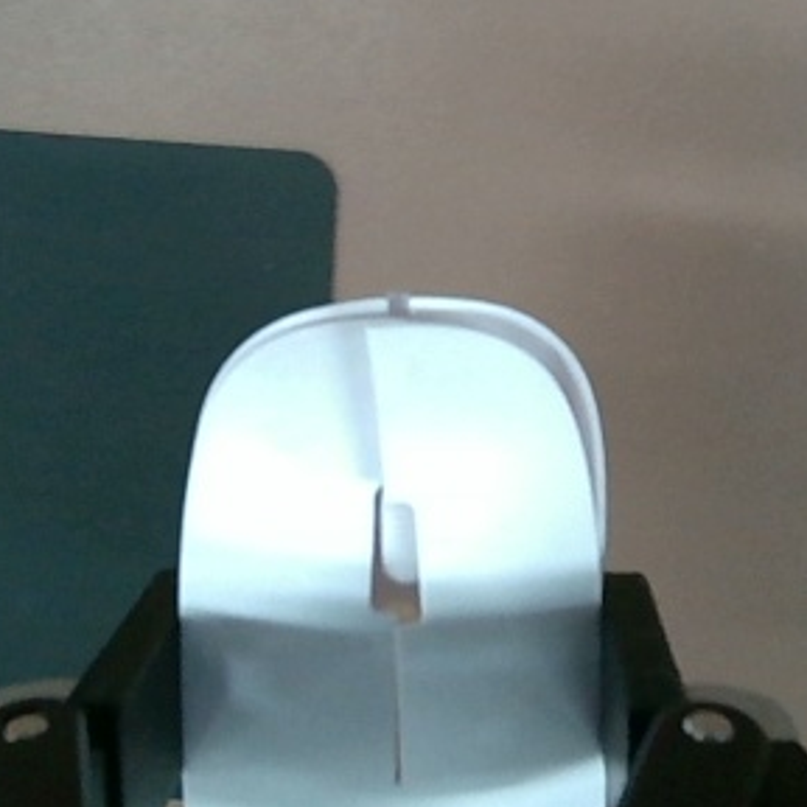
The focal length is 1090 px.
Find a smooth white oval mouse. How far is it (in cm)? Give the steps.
Position in the image: (396, 469)
Endpoints: (180, 605), (598, 601)
Apparent size = sqrt((598 - 180)^2 + (605 - 601)^2) = 418 px
True size ≈ 5.6 cm
Depth = focal length * true size / apparent size = 1090 * 5.6 / 418 = 14.6 cm
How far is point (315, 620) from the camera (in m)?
0.14
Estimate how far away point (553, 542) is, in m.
0.14
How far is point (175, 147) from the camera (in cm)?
29.9
